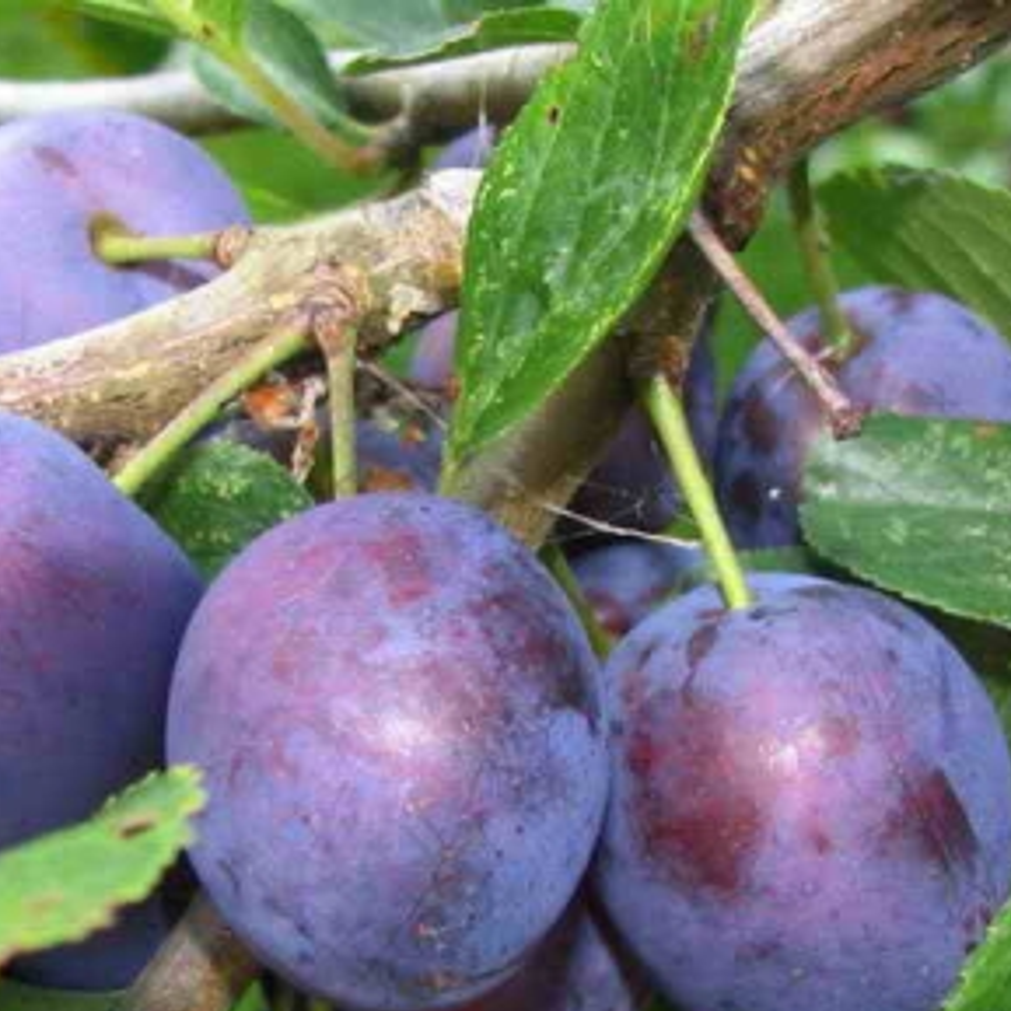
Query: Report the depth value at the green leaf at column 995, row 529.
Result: 0.305 metres.
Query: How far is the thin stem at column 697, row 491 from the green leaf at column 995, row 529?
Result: 0.034 metres.
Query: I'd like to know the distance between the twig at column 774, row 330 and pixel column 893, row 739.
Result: 0.032 metres.
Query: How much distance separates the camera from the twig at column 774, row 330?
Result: 0.269 metres.
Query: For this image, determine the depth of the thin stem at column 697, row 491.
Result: 0.282 metres.
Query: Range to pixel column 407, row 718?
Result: 0.247 metres.
